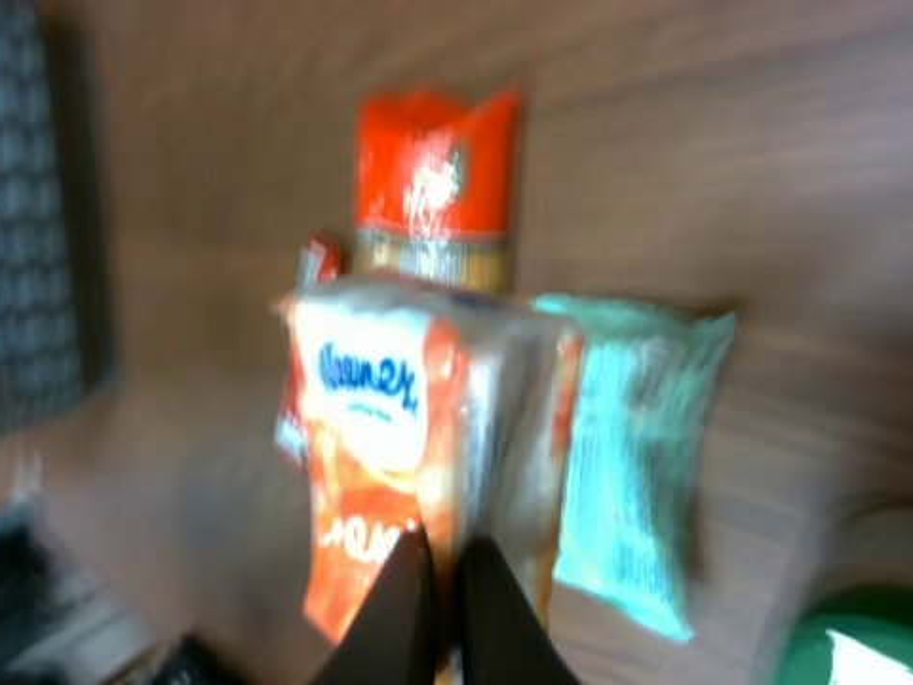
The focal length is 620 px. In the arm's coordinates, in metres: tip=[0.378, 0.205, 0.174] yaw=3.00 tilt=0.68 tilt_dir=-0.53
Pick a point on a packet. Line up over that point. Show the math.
Packet: at (657, 349)
Going straight down, the gripper lands at: (736, 362)
Offset right in the image ≈ -0.024 m
Offset up in the image ≈ 0.005 m
Image right, in the arm's axes = (cos(yaw), sin(yaw)) = (cos(3.00), sin(3.00)) = (-0.990, 0.141)
Image up, in the arm's axes = (-sin(yaw), cos(yaw)) = (-0.141, -0.990)
Move = offset right · image right + offset up · image up = -0.024 · (-0.990, 0.141) + 0.005 · (-0.141, -0.990) = (0.023, -0.008) m
Goal = tip + move = (0.378, 0.205) + (0.023, -0.008) = (0.401, 0.197) m
Distance to move = √(0.023² + (-0.008)²) = 0.024 m
Lined up already (within 0.02 m)? 0.024 ≥ 0.02, so no
